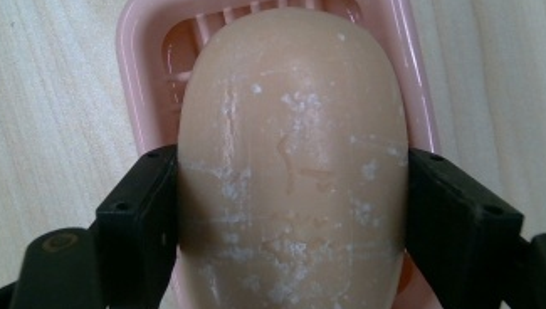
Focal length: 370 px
Can you tell how far the surface at <525, 195> is from the camera?
(A) 96 millimeters
(B) 330 millimeters
(C) 145 millimeters
(D) 219 millimeters
Answer:
(C) 145 millimeters
Can you tell how far the pink soap dish seen at <141, 34> is from the camera?
(A) 100 millimeters
(B) 175 millimeters
Answer:
(A) 100 millimeters
Can you tell how far the surface at <136, 296> is from the camera?
(A) 31 millimeters
(B) 66 millimeters
Answer:
(B) 66 millimeters
Can you tell how far the surface at <298, 240> is from the camera?
(A) 137 millimeters
(B) 71 millimeters
(C) 19 millimeters
(D) 36 millimeters
Answer:
(B) 71 millimeters
Can you tell how far the surface at <244, 200> is from the camera?
(A) 246 millimeters
(B) 131 millimeters
(C) 70 millimeters
Answer:
(C) 70 millimeters
Can you tell how far the surface at <71, 177> is from the camera?
(A) 134 millimeters
(B) 252 millimeters
(C) 71 millimeters
(D) 38 millimeters
Answer:
(A) 134 millimeters
From where this photo was taken, how far away is the surface at <26, 153>?
(A) 273 millimeters
(B) 132 millimeters
Answer:
(B) 132 millimeters
